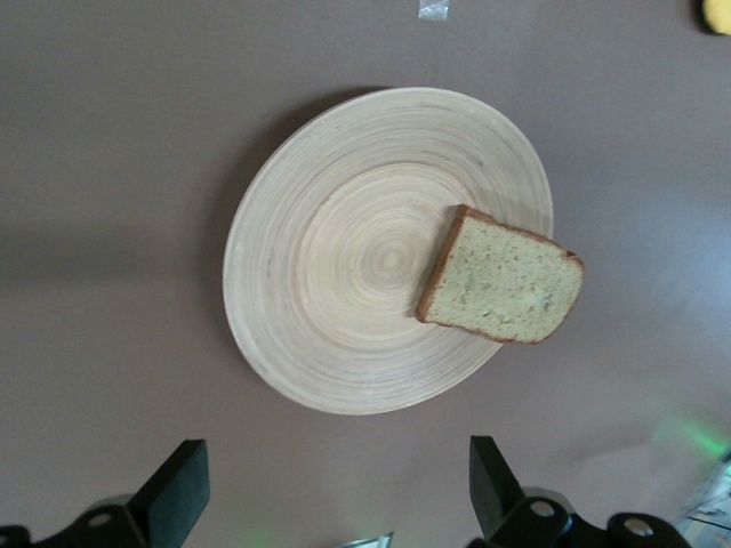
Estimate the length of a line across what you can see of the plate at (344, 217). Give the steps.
Real size ≈ 29.6 cm
Edges: (309, 406), (454, 93)
Apparent size = √((454 - 309)² + (406 - 93)²) = 345 px
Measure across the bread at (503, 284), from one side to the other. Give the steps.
Real size ≈ 10.9 cm
Edges: (483, 335), (525, 230)
Apparent size = √((525 - 483)² + (335 - 230)²) = 113 px
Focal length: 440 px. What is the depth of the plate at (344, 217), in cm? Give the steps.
Depth = focal length × real size / apparent size = 440 × 29.6 / 345 = 37.8 cm
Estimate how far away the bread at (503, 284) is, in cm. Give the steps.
Depth = focal length × real size / apparent size = 440 × 10.9 / 113 = 42.4 cm
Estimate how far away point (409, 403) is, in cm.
45.4
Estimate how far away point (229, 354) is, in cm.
40.5
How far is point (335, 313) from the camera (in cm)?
40.8
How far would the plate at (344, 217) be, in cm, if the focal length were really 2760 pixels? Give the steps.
Depth = focal length × real size / apparent size = 2760 × 29.6 / 345 = 236.8 cm
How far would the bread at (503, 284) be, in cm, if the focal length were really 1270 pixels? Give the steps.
Depth = focal length × real size / apparent size = 1270 × 10.9 / 113 = 122.5 cm
